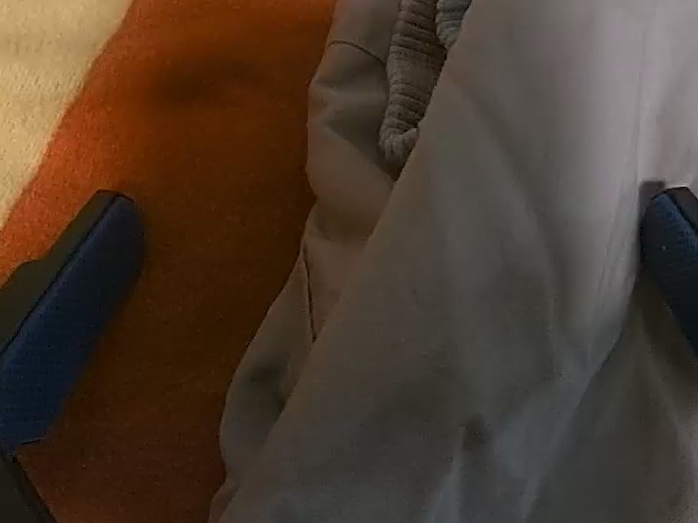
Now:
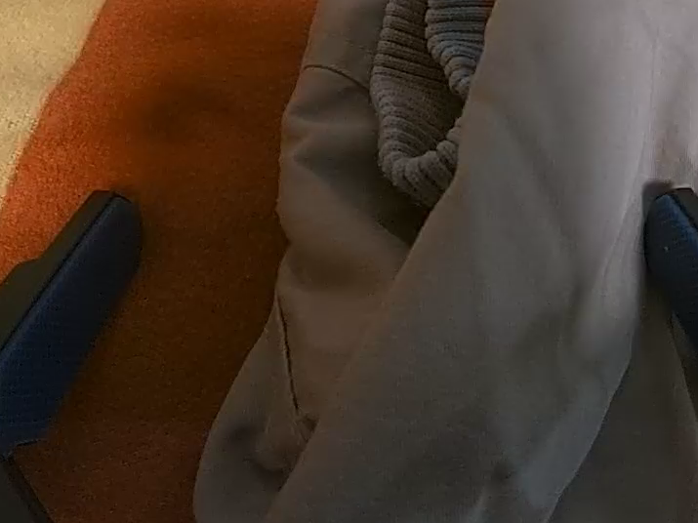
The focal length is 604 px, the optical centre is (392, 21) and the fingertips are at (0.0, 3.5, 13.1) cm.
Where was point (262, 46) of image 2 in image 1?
[291, 23]
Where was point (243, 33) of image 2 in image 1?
[274, 10]
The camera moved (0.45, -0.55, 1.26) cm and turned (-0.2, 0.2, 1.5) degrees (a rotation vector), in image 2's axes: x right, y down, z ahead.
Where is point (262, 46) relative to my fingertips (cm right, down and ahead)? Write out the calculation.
Match in image 1: (291, 23)
Lens distortion: small
Corrected for the turn = (291, 23) rotated by (0.2, -0.2, -1.5) degrees = (289, 24)
Shift in x = 289 - 262 = 27 px
Pixels from centre = 289 - 392 = -103 px
Depth = (focal length * move right - pixels from centre * move ahead) / shift = (604 * 0.45 - (-103) * 1.26) / 27 = (271.8 - (-129.78)) / 27 = 401.58 / 27 = 14.9 cm
Right of the camera = (x - centre x) * depth / focal length = (262 - 392) * 14.9 / 604 = -3.2 cm
Down from the camera = (y - centre y) * depth / focal length = (46 - 21) * 14.9 / 604 = 0.6 cm
Offset = (right, down, depth) - fingertips = (-3.2, 0.6, 14.9) - (0.0, 3.5, 13.1) = (-3.2, -2.9, 1.8) cm
Between the fingers? no
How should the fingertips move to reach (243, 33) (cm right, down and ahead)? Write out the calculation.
Match in image 1: (274, 10)
Lens distortion: small
Corrected for the turn = (274, 10) rotated by (0.2, -0.2, -1.5) degrees = (272, 11)
Shift in x = 272 - 243 = 29 px
Pixels from centre = 272 - 392 = -120 px
Depth = (focal length * move right - pixels from centre * move ahead) / shift = (604 * 0.45 - (-120) * 1.26) / 29 = (271.8 - (-151.2)) / 29 = 423 / 29 = 14.6 cm
Right of the camera = (x - centre x) * depth / focal length = (243 - 392) * 14.6 / 604 = -3.6 cm
Down from the camera = (y - centre y) * depth / focal length = (33 - 21) * 14.6 / 604 = 0.3 cm
Offset = (right, down, depth) - fingertips = (-3.6, 0.3, 14.6) - (0.0, 3.5, 13.1) = (-3.6, -3.2, 1.5) cm
Between the fingers? no
